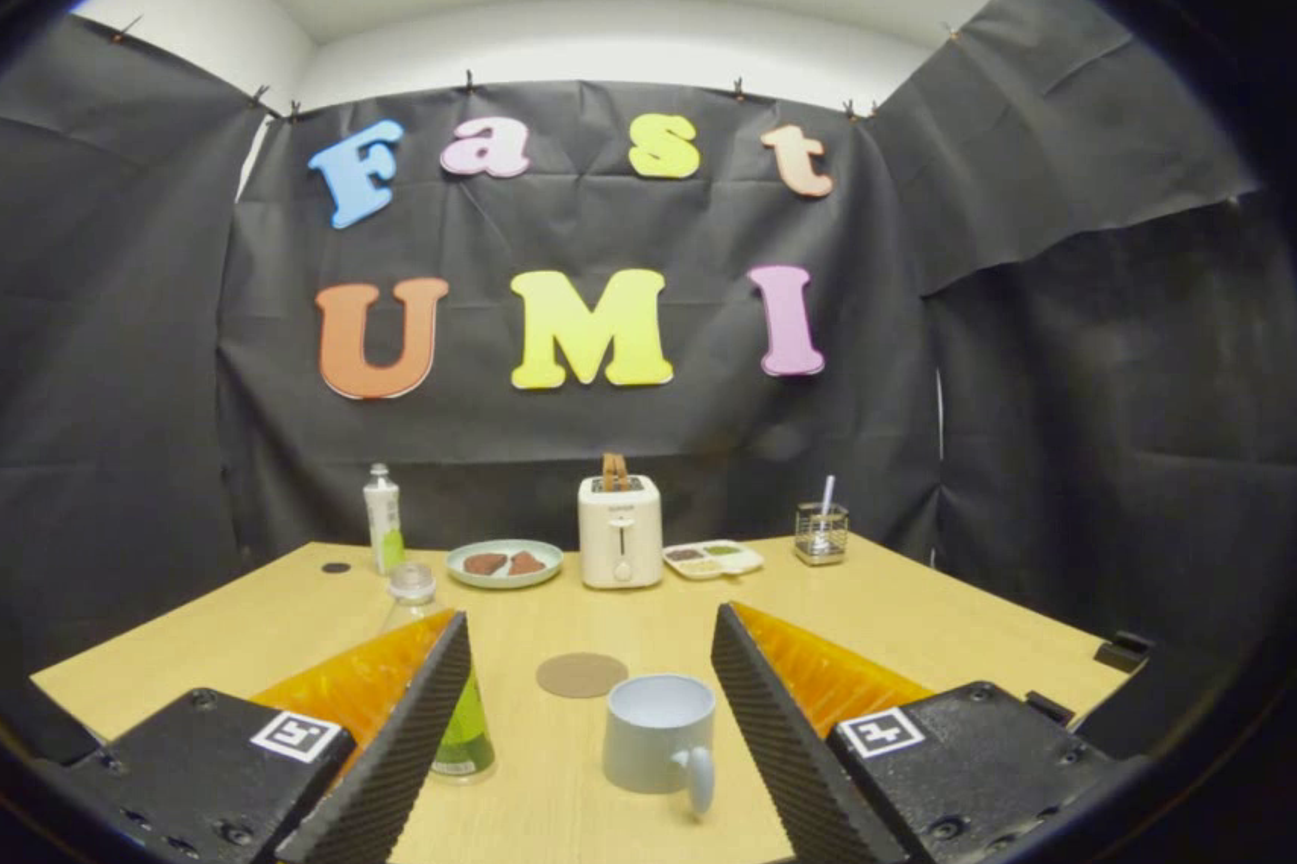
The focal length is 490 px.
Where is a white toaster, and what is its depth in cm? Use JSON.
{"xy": [618, 530], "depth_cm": 70.9}
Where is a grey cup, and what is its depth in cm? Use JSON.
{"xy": [658, 732], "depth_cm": 24.6}
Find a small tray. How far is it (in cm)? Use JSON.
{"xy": [714, 558], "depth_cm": 79.4}
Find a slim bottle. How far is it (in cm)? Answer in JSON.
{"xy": [384, 518], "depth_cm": 76.3}
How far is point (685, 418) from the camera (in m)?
1.037
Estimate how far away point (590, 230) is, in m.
1.062
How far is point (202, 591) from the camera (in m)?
0.743
